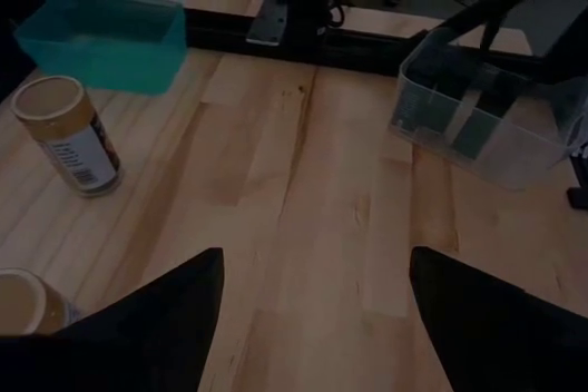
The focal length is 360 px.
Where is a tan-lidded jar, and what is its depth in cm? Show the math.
Pixel: (51, 105)
Endpoints: (46, 154), (97, 115)
Span in pixels = sqrt((97 - 46)^2 + (154 - 115)^2) = 64 px
True span ≈ 5.7 cm
Depth = focal length * true span / span in pixels = 360 * 5.7 / 64 = 32.1 cm
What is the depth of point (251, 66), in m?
0.528
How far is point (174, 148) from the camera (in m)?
0.429
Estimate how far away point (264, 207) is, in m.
0.385
